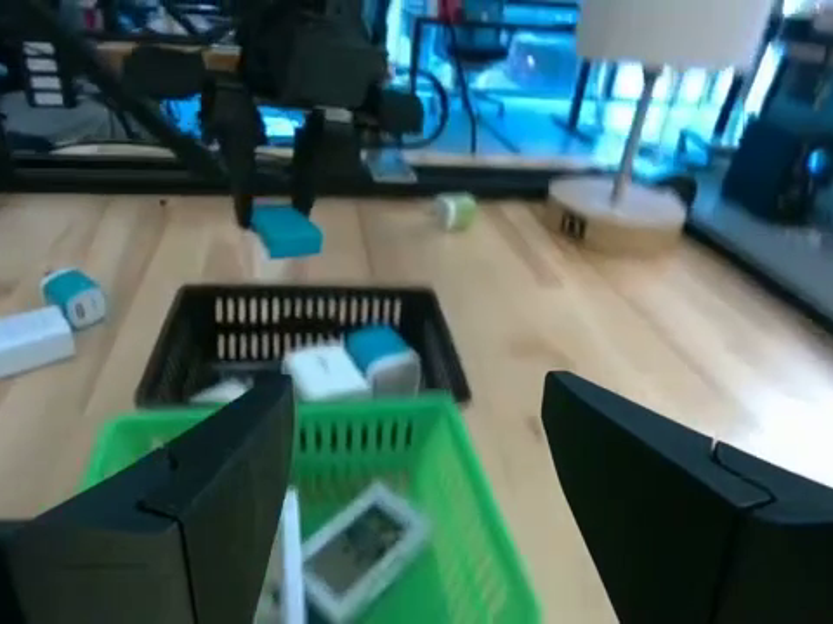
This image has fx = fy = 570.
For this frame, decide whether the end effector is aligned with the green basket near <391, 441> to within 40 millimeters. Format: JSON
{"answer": false}
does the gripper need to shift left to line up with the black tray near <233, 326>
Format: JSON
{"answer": true}
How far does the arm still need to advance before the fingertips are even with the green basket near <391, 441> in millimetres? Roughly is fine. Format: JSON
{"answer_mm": 132}
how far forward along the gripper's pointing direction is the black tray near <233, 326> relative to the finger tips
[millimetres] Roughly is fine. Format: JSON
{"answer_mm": 228}
